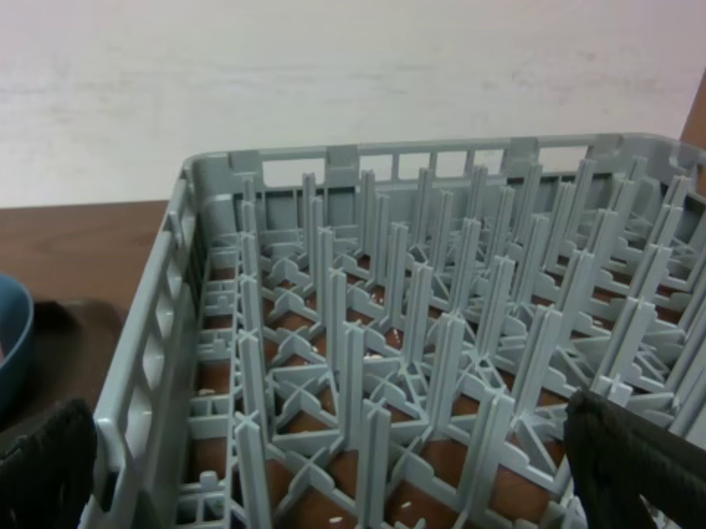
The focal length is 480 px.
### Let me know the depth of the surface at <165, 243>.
28.9 centimeters.

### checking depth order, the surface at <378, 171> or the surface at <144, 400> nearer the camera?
The surface at <144, 400>.

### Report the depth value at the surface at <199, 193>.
42.8 centimeters.

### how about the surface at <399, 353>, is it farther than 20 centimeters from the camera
Yes.

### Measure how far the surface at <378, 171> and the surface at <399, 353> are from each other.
21.7 centimeters.

